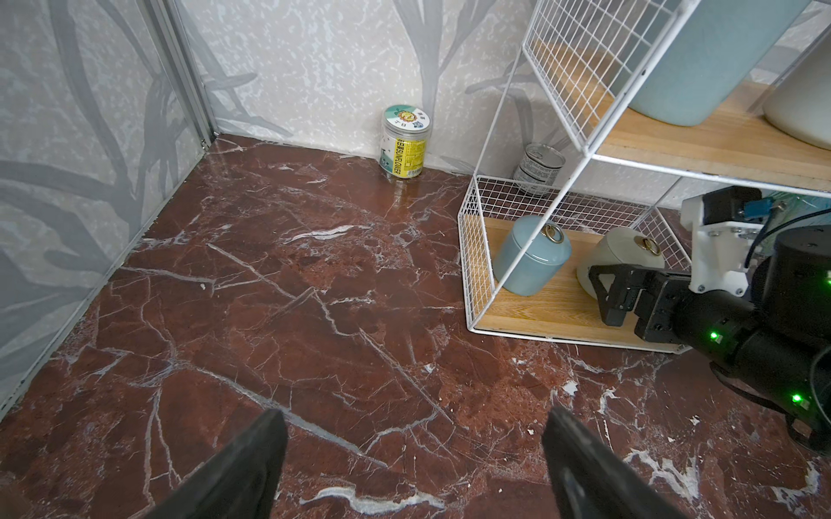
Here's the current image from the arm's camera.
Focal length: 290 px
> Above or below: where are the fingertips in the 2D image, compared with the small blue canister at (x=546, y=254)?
In the 2D image, the fingertips are below the small blue canister at (x=546, y=254).
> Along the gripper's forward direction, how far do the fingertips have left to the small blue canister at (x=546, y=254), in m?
Around 0.245 meters to go.
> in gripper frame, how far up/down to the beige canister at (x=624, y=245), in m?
The up/down offset of the beige canister at (x=624, y=245) from the tool axis, in the gripper frame, is 0.067 meters down.
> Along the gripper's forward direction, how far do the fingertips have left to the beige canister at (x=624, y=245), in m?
Around 0.276 meters to go.
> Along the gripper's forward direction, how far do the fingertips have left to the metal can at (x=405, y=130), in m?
Around 0.434 meters to go.
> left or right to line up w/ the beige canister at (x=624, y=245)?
Should be right.
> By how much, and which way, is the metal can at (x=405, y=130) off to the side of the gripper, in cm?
Roughly 1.3 centimeters to the left for the metal can at (x=405, y=130).
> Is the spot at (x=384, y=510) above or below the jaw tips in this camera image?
In the camera image, the spot at (x=384, y=510) is below the jaw tips.
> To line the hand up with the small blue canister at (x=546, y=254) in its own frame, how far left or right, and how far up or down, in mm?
Aligning the claw with the small blue canister at (x=546, y=254) in the gripper's own frame takes 157 millimeters to the right and 64 millimeters down.
